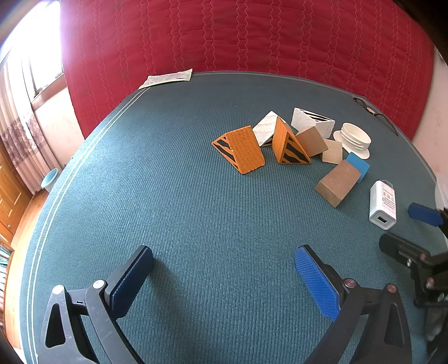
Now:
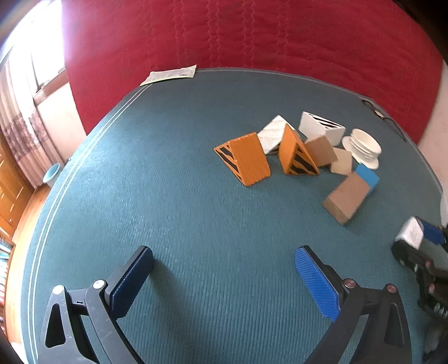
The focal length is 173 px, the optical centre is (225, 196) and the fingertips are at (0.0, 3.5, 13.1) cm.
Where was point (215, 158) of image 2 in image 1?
[213, 151]
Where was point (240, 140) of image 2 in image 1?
[235, 132]
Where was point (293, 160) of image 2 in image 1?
[285, 149]
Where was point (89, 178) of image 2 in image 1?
[92, 173]
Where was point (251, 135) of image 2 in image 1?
[246, 128]
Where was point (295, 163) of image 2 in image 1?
[288, 152]
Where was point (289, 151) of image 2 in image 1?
[281, 141]
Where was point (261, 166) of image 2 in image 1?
[256, 156]
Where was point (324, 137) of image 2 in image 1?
[314, 128]
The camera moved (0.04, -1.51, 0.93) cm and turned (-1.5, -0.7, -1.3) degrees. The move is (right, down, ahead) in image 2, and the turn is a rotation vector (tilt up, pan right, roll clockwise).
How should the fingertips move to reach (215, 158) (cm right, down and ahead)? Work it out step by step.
Match in image 1: (213, 151)
Lens distortion: small
Corrected for the turn = (213, 151) rotated by (1.5, 0.7, 1.3) degrees = (216, 146)
Shift in y = 146 - 158 = -12 px
Pixels from centre = 146 - 196 = -50 px
Depth = (focal length * move down - pixels from centre * move ahead) / shift = (173 * (-1.51) - (-50) * 0.93) / (-12) = (-261.23 - (-46.5)) / (-12) = -214.73 / (-12) = 17.9 cm
Right of the camera = (x - centre x) * depth / focal length = (215 - 225) * 17.9 / 173 = -1.0 cm
Down from the camera = (y - centre y) * depth / focal length = (158 - 196) * 17.9 / 173 = -3.9 cm
From the fingertips = (right, down, depth) - fingertips = (-1.0, -3.9, 17.9) - (0.0, 3.5, 13.1) = (-1.0, -7.4, 4.8) cm
Between the fingers? no
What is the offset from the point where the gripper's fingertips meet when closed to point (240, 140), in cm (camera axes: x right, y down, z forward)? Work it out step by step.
Match in image 1: (235, 132)
Lens distortion: too large to triangulate
Depth ~ 13.9 cm
Right of the camera ~ 1.2 cm
Down from the camera ~ -4.7 cm
From the fingertips = (right, down, depth) - fingertips = (1.2, -4.7, 13.9) - (0.0, 3.5, 13.1) = (1.2, -8.2, 0.8) cm
Between the fingers? no
